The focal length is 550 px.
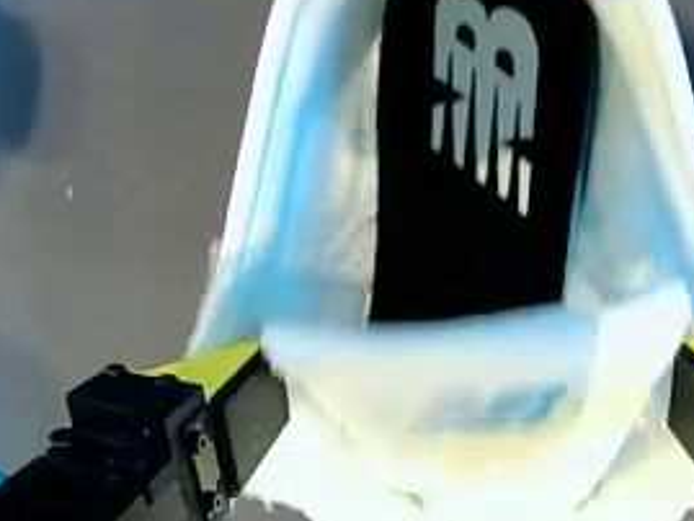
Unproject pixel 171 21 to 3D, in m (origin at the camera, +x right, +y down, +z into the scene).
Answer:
(-0.075, -0.089, 0.197)

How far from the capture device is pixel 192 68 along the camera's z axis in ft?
0.655

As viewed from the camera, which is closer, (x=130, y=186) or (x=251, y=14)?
(x=251, y=14)

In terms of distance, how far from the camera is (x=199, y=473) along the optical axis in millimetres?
79

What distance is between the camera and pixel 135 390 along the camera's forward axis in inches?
3.22

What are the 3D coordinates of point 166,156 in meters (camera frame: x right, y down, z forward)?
(-0.076, -0.039, 0.214)

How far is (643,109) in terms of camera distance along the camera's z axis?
8.4cm

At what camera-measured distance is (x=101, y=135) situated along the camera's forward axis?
0.222 meters

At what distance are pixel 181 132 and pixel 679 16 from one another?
192 mm

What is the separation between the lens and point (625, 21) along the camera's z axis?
0.075 m

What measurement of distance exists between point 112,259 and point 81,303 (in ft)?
0.125

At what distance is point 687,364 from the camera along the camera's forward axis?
81 millimetres

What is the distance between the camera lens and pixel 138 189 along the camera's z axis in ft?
0.734

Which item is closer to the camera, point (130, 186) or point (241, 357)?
point (241, 357)

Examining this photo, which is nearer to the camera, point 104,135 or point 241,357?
point 241,357

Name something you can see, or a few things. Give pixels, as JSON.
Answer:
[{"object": "black insole", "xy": [481, 132]}]

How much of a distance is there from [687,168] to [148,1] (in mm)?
205

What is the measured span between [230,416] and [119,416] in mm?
21
